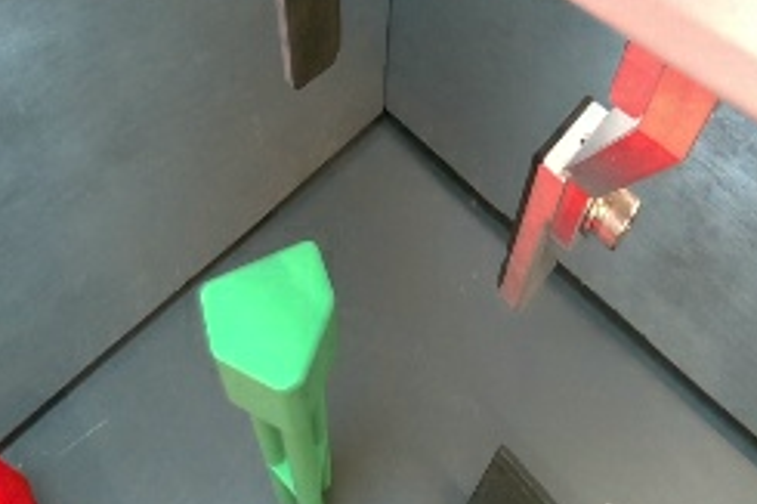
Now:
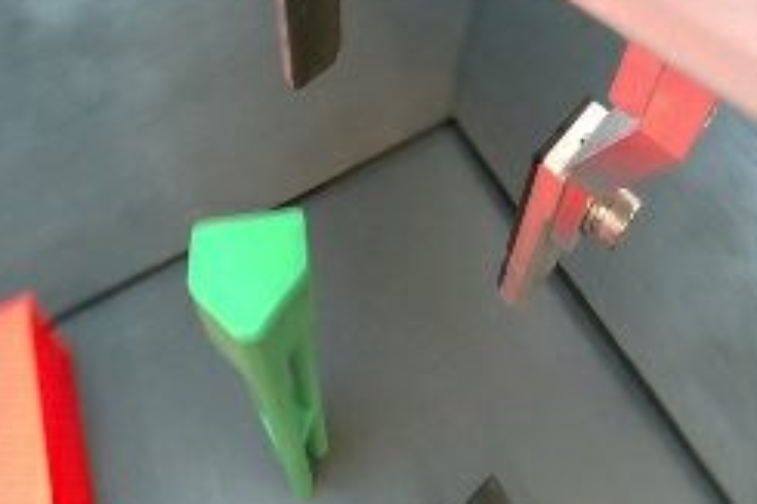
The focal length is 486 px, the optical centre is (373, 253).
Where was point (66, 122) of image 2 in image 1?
out of view
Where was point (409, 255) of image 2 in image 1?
[371, 257]
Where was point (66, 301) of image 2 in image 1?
[10, 421]
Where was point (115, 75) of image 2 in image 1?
[28, 157]
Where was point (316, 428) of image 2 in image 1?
[326, 459]
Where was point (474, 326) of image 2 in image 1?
[448, 307]
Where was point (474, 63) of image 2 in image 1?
[399, 53]
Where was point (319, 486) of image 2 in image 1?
out of view
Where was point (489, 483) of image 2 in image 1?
[501, 454]
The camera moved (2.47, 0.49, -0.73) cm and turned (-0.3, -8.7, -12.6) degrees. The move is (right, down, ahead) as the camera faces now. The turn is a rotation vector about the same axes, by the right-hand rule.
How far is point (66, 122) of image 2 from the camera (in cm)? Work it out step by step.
In image 1: out of view, so can't triangulate
Depth ≈ 30.7 cm
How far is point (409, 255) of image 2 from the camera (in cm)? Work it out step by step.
In image 1: (371, 257)
Lens distortion: small
Corrected for the turn = (371, 257) rotated by (0.3, 8.7, 12.6) degrees = (444, 262)
Disparity in x = 444 − 409 = 35 px
Pixels from centre = 444 − 373 = 71 px
Depth = (focal length × move right − pixels from centre × move ahead) ÷ disparity = (486 × 2.47 − 71 × (-0.73)) ÷ 35 = (1200.42 − (-51.83)) ÷ 35 = 1252.25 ÷ 35 = 35.8 cm
